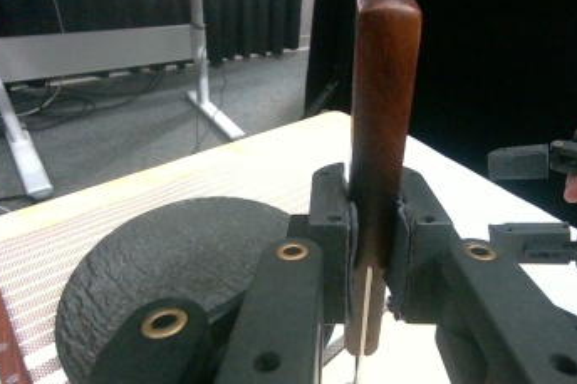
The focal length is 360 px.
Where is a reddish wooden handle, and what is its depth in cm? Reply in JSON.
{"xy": [388, 22], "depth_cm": 6.7}
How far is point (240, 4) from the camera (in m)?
2.139
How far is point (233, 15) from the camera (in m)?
2.153
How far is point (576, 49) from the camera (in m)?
0.742
